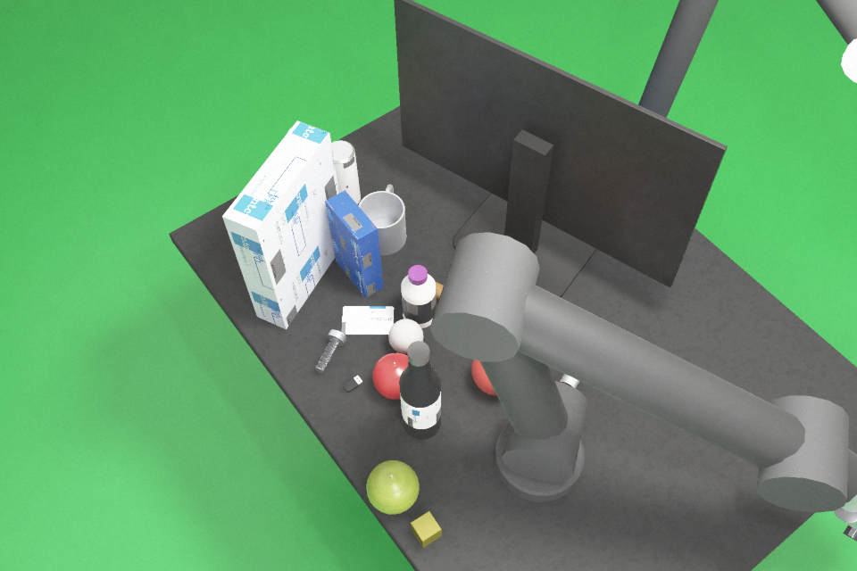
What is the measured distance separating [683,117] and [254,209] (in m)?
1.79

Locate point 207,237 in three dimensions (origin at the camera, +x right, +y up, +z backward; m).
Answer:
(-0.396, 0.086, -1.572)

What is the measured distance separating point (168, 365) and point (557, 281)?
3.808 feet

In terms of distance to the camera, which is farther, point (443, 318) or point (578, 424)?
point (578, 424)

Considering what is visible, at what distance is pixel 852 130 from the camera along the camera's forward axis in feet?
8.61

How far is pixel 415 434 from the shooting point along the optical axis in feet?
4.41

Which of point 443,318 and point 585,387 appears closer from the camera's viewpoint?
point 443,318

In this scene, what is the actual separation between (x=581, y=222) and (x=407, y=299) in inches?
12.00

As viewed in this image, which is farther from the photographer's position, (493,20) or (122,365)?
(493,20)

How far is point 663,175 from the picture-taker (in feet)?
3.99

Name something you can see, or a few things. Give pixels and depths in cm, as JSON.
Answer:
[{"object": "plug", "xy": [352, 384], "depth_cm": 140.1}, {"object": "bottle", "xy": [419, 296], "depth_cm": 138.8}]

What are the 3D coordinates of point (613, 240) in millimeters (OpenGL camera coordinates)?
(293, 71, -1389)

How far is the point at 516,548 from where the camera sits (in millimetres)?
1263

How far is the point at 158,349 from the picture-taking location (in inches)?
88.65

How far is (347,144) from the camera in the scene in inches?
59.47

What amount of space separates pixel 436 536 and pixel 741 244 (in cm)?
149.6

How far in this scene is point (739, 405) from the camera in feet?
3.37

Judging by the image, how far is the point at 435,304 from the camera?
1.44 metres
